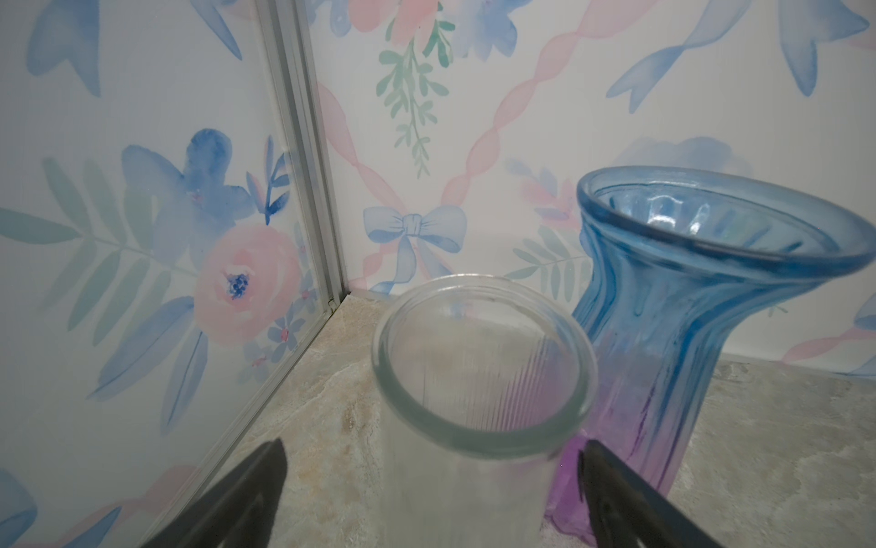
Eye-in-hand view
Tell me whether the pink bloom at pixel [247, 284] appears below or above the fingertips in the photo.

above

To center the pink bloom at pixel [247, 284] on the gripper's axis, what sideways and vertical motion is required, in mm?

194 millimetres to the left; 64 millimetres down

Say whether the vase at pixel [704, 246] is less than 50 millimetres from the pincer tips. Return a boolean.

false

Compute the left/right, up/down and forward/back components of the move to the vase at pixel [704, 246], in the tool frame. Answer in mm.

91 millimetres to the right; 52 millimetres up; 33 millimetres forward

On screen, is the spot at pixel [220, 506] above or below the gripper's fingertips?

below

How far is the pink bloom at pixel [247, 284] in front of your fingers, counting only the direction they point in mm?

around 237 millimetres

